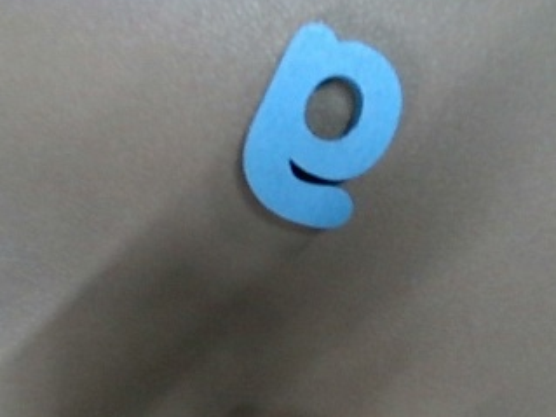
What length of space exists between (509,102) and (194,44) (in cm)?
5.9

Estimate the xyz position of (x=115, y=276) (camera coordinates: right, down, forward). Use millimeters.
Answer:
(-32, 13, 130)

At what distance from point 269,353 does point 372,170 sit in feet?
0.14

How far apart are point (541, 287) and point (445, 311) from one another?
0.02 metres

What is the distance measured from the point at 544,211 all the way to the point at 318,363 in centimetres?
5.3

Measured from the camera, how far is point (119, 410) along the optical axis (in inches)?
5.30

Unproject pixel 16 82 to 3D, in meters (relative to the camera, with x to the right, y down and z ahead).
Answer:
(-0.048, -0.023, 0.123)

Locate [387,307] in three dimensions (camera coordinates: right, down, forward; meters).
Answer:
(0.022, 0.020, 0.134)

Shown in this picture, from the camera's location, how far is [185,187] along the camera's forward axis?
12.8 centimetres

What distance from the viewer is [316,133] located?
0.418ft

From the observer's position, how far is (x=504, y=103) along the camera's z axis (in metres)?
0.13

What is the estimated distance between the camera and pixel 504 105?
0.422 feet

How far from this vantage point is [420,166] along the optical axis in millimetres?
130

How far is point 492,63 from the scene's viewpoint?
0.13m

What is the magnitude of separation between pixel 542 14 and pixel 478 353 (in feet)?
0.21

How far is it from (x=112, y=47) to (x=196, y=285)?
1.84 inches

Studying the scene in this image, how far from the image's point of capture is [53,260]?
0.423 ft

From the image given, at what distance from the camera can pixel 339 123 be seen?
128 mm
